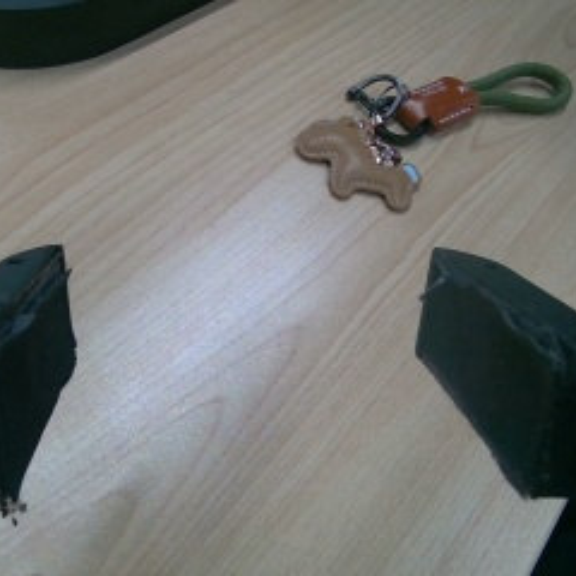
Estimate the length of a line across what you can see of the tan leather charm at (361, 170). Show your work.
True size ~ 5.7 cm
Edge pixels: (309, 128), (406, 207)
Size in pixels = sqrt((406 - 309)**2 + (207 - 128)**2) = 125 px
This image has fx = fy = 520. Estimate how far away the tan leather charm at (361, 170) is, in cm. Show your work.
Depth = focal length * true size / size in pixels = 520 * 5.7 / 125 = 23.7 cm
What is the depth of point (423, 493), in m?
0.161
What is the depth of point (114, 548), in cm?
14.5
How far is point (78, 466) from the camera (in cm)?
15.6
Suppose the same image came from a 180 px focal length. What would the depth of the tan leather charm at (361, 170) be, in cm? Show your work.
Depth = focal length * true size / size in pixels = 180 * 5.7 / 125 = 8.2 cm
